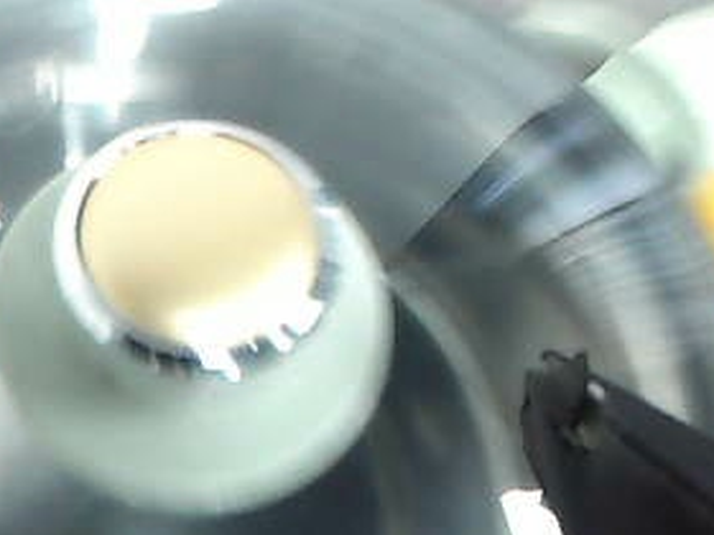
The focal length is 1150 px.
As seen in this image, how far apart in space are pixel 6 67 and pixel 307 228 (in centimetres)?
13.2

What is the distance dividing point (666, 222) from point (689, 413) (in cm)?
4.1

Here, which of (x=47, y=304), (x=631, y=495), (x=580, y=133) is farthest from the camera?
(x=580, y=133)

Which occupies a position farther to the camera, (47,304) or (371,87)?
(371,87)

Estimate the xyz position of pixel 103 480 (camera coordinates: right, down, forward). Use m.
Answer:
(-0.041, 0.035, 0.188)

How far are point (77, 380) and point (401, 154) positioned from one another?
0.141 meters

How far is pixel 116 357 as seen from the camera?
176mm

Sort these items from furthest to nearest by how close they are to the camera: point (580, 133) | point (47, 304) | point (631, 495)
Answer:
point (580, 133), point (47, 304), point (631, 495)

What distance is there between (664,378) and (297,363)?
0.108 metres

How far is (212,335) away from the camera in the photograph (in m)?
0.174

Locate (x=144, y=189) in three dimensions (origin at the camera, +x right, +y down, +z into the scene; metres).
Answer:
(-0.034, -0.012, 0.181)

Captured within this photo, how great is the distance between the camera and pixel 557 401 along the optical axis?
0.131 metres

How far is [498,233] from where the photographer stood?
0.294 metres

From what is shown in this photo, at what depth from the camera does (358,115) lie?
0.301m

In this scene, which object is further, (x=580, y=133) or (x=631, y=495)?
(x=580, y=133)

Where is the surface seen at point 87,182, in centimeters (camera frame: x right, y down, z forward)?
(-4.3, -1.3, 18.2)

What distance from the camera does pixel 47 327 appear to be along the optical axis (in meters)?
0.181

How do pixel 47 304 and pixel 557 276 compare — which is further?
pixel 557 276

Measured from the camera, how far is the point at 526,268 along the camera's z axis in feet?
0.950

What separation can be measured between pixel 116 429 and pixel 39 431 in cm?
1.5

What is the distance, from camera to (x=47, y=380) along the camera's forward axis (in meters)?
0.183

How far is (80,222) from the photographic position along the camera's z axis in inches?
6.97

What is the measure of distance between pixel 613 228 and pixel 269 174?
0.363 ft
